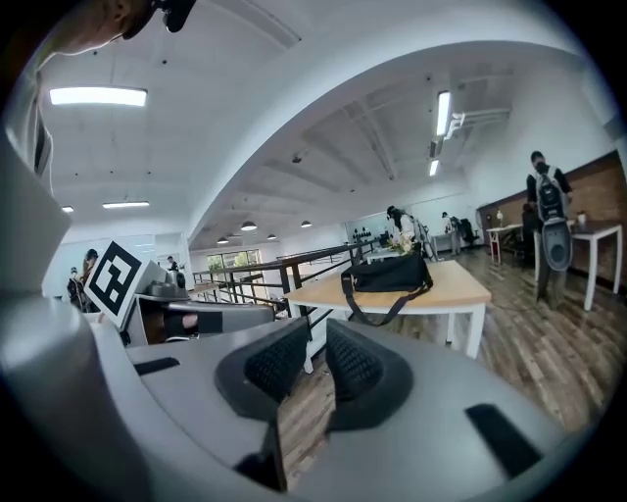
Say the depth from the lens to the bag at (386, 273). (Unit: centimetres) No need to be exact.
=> Roughly 76 cm.
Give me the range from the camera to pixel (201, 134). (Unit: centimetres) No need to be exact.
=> Roughly 162 cm.
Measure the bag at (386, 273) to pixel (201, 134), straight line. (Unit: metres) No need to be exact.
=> Roughly 3.02 m.
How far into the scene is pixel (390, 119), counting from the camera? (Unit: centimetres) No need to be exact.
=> Roughly 237 cm.
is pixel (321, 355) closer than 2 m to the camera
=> Yes.
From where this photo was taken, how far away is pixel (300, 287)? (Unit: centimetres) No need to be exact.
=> Roughly 139 cm.
